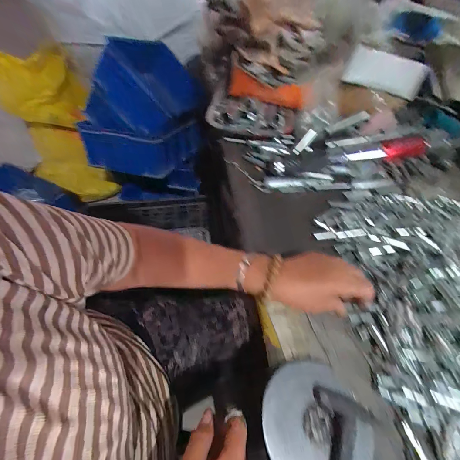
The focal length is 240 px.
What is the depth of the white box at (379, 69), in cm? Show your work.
Edges: (349, 62), (422, 83)
Real size across the line of sight ≈ 15.9 cm
Apparent size = √((422 − 349)² + (83 − 62)²) = 76 px
Depth = focal length × real size ÷ apparent size = 240 × 15.9 ÷ 76 = 50.2 cm
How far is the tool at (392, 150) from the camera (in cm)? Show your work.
Edges: (345, 156), (427, 144)
Real size across the line of sight ≈ 16.4 cm
Apparent size = √((427 − 345)² + (156 − 144)²) = 83 px
Depth = focal length × real size ÷ apparent size = 240 × 16.4 ÷ 83 = 47.4 cm
